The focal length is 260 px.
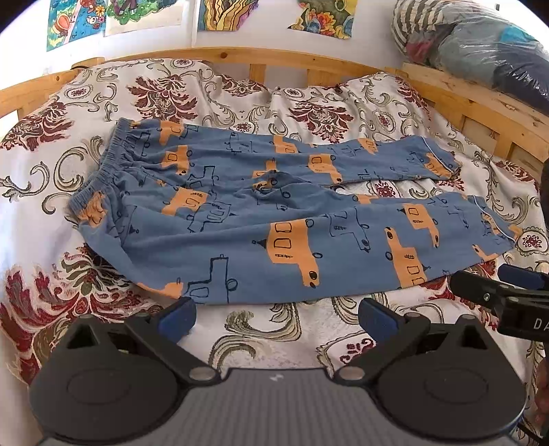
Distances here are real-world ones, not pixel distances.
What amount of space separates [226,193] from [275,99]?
0.368 m

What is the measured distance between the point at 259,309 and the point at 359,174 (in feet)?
0.919

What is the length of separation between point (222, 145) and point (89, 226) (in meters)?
0.264

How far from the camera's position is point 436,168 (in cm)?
44.9

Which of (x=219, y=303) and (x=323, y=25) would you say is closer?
(x=219, y=303)

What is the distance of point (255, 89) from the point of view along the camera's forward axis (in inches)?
23.87

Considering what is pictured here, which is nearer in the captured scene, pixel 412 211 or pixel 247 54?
pixel 412 211

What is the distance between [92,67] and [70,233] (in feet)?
1.709

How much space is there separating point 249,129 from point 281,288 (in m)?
0.361

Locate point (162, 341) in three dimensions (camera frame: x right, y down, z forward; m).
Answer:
(-0.037, 0.033, 0.072)

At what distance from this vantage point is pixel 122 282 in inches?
7.15

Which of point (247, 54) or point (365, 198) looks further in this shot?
point (247, 54)

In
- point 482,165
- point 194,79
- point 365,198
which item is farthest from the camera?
point 194,79

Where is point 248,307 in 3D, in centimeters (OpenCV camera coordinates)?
(-2.3, 5.4, 19.2)

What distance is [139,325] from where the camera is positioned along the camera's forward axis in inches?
3.09

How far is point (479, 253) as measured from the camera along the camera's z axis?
0.273 m

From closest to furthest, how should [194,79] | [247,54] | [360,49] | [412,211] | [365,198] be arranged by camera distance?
[412,211]
[365,198]
[194,79]
[247,54]
[360,49]

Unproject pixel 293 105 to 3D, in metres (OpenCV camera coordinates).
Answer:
(0.040, -0.327, 0.568)

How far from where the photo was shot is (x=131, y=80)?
15.10 inches

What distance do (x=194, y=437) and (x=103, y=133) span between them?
39.0 centimetres

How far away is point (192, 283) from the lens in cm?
19.5

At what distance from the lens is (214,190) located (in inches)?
12.49

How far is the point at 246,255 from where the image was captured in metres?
0.218
